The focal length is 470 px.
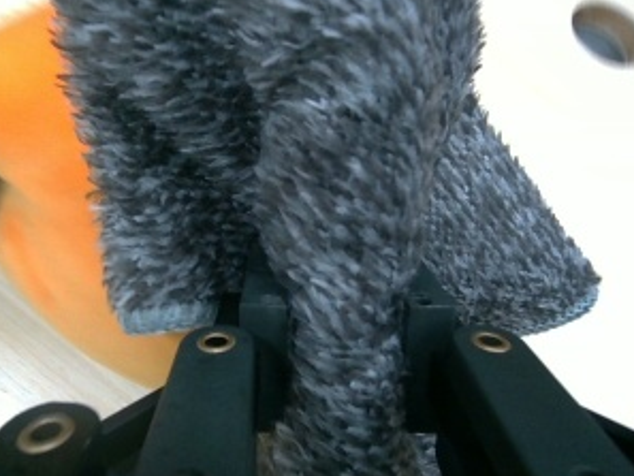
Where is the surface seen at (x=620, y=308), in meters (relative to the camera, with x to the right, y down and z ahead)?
(0.139, 0.032, 0.222)

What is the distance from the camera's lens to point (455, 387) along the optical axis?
70 mm

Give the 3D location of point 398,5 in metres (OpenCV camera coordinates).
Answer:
(0.011, -0.032, 0.064)

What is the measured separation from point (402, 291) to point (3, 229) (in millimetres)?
92

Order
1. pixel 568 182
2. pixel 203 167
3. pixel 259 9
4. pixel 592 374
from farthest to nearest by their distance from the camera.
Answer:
1. pixel 568 182
2. pixel 592 374
3. pixel 203 167
4. pixel 259 9

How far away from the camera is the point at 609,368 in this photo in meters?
0.210

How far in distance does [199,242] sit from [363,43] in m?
0.049

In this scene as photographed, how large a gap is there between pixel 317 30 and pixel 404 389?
6.0 cm

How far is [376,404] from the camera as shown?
78mm

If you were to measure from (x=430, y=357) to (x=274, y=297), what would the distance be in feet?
0.093

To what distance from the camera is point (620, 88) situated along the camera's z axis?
275 millimetres

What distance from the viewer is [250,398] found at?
0.060m

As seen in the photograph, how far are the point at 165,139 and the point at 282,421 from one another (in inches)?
2.15

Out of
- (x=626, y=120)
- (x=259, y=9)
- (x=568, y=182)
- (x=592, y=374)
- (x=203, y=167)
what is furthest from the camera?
(x=626, y=120)

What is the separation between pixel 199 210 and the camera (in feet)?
0.296

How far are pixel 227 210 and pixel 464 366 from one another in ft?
0.172

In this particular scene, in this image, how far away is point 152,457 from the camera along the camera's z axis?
1.90 inches

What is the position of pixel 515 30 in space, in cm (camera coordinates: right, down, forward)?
(11.5, -12.0, 27.6)

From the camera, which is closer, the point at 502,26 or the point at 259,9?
the point at 259,9

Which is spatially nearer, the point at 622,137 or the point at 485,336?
the point at 485,336

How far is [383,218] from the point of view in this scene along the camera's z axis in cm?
7.4

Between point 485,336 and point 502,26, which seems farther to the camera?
point 502,26

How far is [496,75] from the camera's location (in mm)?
260
